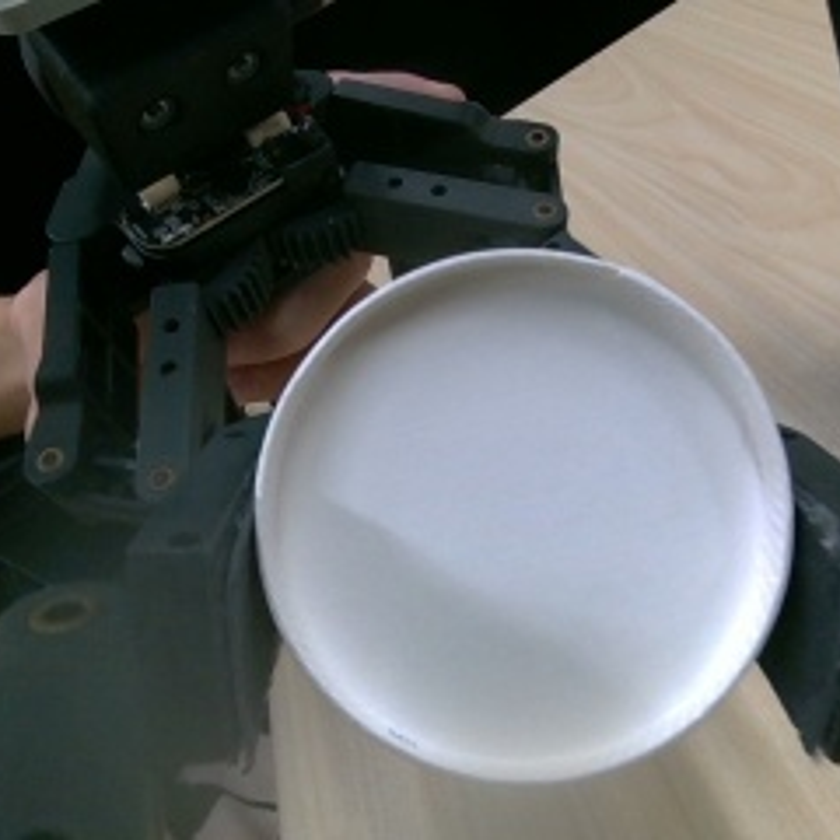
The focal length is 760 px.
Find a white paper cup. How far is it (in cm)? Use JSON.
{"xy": [526, 502], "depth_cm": 7.7}
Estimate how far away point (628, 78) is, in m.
0.41
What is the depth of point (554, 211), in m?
0.16
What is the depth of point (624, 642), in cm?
7.4
